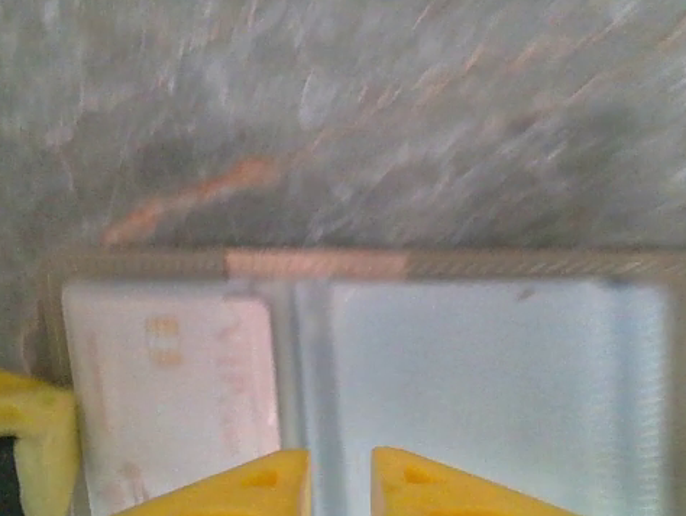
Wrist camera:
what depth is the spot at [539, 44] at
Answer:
Somewhere near 0.106 m.
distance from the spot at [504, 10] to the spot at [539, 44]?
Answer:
Looks like 0.009 m.
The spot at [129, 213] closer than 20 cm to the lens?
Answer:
Yes.
